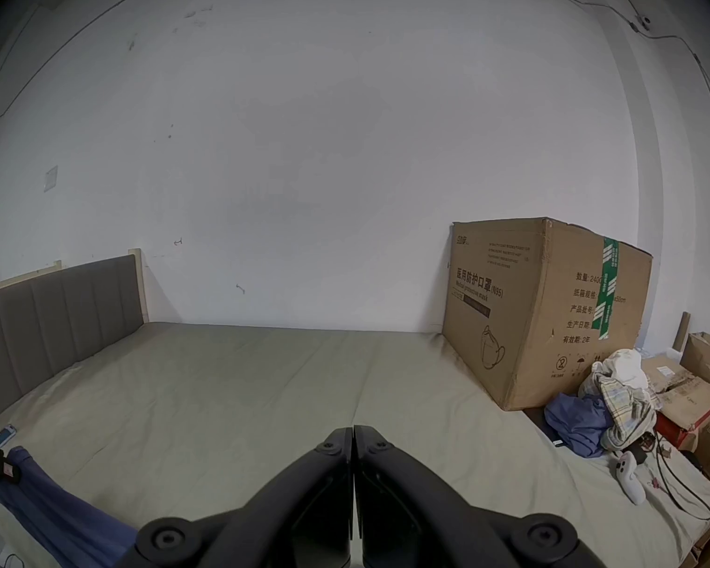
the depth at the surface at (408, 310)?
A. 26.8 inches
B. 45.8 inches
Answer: B
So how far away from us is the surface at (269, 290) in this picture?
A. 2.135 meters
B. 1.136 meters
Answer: B
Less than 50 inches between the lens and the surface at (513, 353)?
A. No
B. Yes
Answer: B
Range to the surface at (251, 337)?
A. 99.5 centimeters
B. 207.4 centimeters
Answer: A
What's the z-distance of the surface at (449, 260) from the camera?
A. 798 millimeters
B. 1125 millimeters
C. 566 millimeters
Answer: B
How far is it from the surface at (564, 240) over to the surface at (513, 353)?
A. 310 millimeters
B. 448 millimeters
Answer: A
